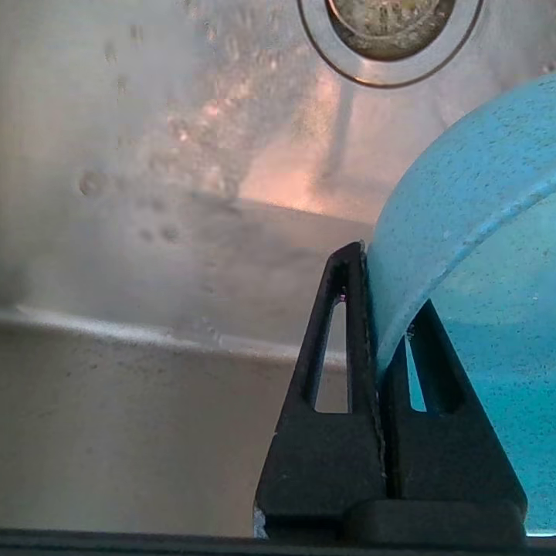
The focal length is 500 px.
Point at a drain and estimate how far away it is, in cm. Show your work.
Position in the image: (386, 41)
Edge pixels: (313, 43), (462, 43)
Span in pixels = 462 - 313 = 149 px
Actual span ~ 9.7 cm
Depth = focal length * actual span / span in pixels = 500 * 9.7 / 149 = 32.6 cm
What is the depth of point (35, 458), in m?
0.272
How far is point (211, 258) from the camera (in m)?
0.358
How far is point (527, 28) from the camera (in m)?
0.319
